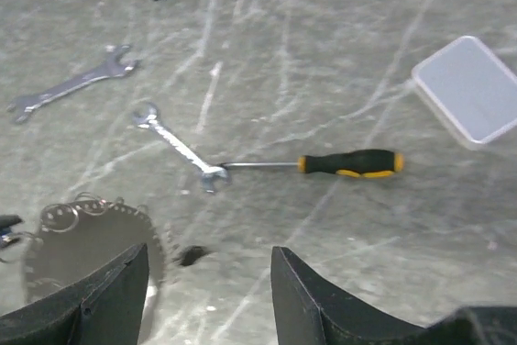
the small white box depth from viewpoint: 385 millimeters.
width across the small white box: 105 millimeters.
